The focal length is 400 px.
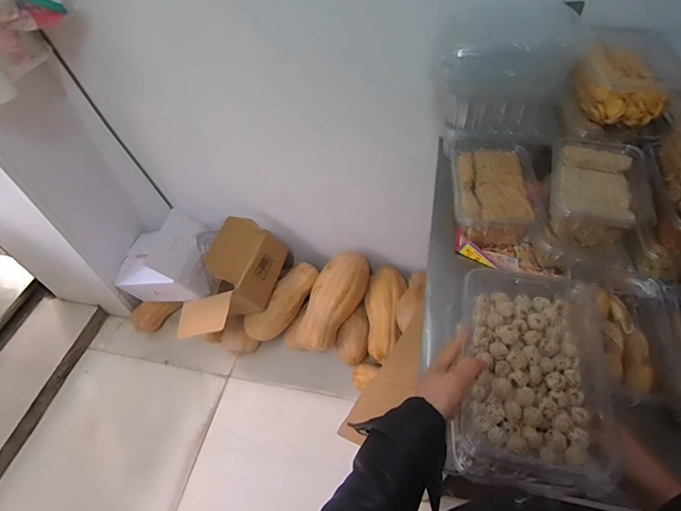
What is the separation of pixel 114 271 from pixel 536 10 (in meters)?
1.46

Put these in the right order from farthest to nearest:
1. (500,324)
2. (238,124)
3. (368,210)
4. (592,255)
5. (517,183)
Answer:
(368,210), (238,124), (517,183), (592,255), (500,324)

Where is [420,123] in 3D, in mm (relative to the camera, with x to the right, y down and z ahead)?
(231, -380, 1145)

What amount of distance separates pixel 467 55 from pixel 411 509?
2.428ft

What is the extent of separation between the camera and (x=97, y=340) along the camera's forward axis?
156.2 cm

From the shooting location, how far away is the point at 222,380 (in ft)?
4.77

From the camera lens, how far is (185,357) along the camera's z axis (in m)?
1.50

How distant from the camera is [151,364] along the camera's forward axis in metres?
1.49

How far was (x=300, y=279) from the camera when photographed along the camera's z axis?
4.607ft

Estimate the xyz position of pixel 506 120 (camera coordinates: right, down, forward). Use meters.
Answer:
(0.354, -0.287, 0.842)

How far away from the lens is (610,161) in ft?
2.36

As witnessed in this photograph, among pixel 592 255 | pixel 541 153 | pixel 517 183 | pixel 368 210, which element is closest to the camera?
pixel 592 255

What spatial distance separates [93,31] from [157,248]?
24.09 inches

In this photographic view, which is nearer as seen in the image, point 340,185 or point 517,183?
point 517,183

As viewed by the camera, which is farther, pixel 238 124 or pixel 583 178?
pixel 238 124

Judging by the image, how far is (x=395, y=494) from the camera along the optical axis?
0.36 meters

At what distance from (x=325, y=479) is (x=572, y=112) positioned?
3.801 ft

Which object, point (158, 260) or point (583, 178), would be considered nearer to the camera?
point (583, 178)

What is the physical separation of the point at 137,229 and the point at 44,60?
24.62 inches

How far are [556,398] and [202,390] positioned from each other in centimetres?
128.6

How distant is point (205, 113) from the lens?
4.014 ft

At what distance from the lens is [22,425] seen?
1.35 metres

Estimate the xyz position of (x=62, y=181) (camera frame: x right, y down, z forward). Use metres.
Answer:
(-0.825, -0.219, 1.176)
